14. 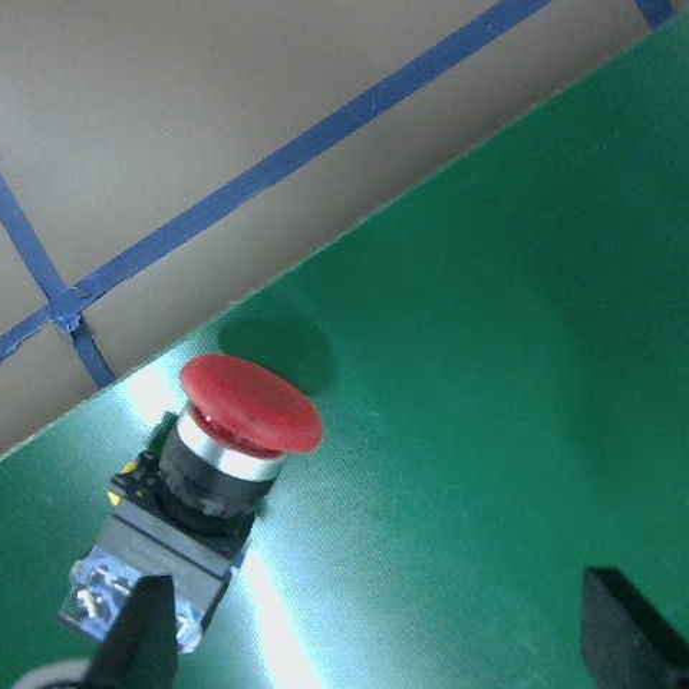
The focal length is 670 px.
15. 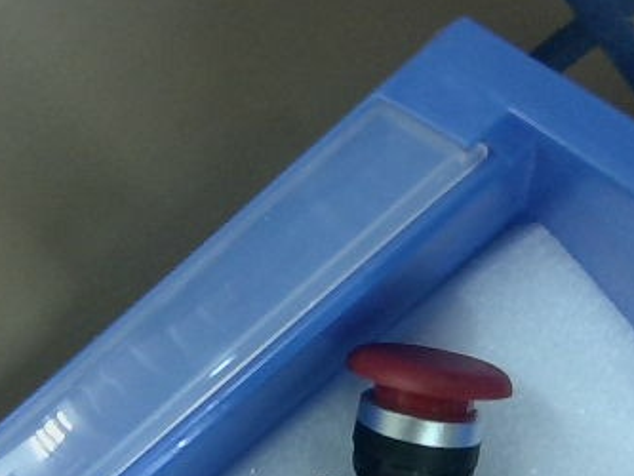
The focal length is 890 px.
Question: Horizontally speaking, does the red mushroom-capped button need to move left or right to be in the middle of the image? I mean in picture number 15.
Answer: left

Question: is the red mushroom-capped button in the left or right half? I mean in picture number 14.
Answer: left

